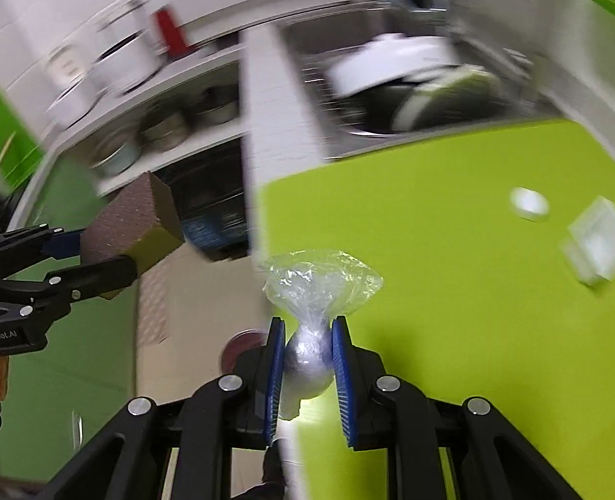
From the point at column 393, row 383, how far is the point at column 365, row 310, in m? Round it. 0.16 m.
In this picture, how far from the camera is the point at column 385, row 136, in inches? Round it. 13 in.
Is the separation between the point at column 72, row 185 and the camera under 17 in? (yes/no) No.
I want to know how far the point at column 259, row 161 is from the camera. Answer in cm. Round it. 36 cm.
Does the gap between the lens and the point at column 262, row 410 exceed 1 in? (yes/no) Yes.
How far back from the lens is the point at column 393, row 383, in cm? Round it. 7 cm.
